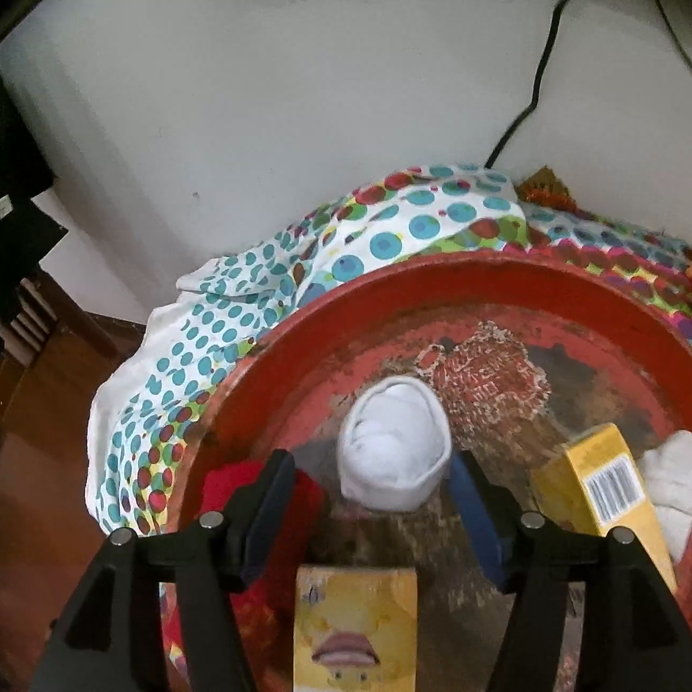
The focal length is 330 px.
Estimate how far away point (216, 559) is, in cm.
6.3
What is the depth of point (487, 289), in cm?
20.0
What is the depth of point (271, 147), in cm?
33.6
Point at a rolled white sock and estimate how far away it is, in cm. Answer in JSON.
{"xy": [393, 447], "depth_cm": 13.4}
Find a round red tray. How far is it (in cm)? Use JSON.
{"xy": [537, 272], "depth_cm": 18.3}
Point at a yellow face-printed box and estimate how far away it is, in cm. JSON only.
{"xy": [356, 628], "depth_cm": 10.0}
